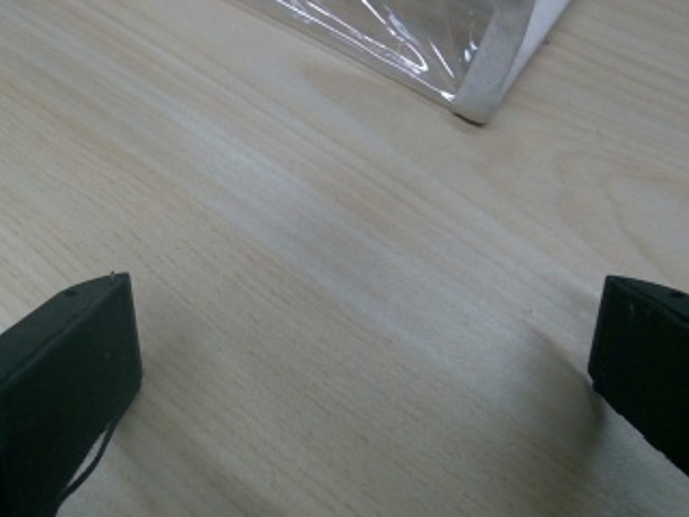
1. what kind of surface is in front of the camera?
it's a light surface with a wood grain pattern.
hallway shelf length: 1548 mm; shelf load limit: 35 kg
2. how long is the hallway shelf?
1548 mm
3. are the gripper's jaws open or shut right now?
the gripper is open, with its two jaws wide apart.
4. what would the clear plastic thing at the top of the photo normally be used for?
holding or packaging things
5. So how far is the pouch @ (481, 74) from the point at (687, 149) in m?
approx. 0.062 metres
